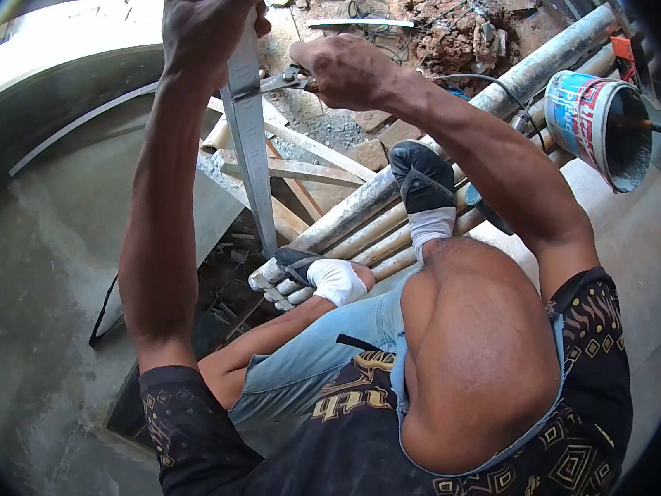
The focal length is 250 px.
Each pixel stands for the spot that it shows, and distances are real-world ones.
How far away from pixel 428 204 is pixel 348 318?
0.254m

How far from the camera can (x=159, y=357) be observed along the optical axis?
18.1 centimetres

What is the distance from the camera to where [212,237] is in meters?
1.105

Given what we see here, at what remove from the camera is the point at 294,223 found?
2.275 feet

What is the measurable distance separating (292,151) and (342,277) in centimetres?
167.2

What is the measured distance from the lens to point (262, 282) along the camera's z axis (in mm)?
740

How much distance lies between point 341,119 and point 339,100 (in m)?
1.710

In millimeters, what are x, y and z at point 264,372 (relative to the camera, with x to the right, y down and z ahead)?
(-101, 197, 354)

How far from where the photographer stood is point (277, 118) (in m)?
1.791

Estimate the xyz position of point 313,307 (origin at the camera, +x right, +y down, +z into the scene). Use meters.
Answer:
(-0.033, 0.120, 0.502)

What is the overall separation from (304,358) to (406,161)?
1.246 feet

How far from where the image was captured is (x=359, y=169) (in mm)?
1092

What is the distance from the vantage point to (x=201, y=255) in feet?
3.280

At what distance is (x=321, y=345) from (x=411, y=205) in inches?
11.61

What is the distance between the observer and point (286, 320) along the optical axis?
1.540 feet

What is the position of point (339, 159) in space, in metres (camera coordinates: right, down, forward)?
(0.042, -0.386, 1.058)

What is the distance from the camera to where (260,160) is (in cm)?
35.3

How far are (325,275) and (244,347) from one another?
0.250m
